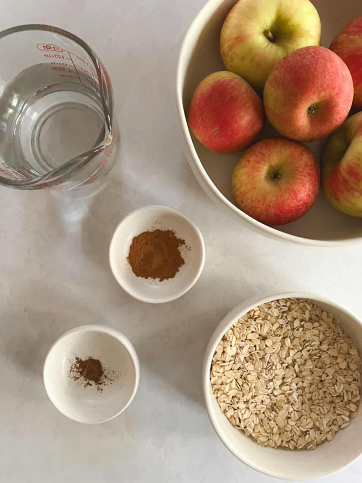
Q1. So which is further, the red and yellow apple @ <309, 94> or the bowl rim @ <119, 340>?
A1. The bowl rim

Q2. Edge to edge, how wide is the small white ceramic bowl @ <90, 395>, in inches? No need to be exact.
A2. Roughly 3 inches

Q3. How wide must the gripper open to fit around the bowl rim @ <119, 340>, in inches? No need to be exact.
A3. Roughly 3 inches

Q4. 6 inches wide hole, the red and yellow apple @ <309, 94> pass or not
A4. Yes

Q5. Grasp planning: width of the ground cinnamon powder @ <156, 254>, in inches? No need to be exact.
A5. Roughly 2 inches

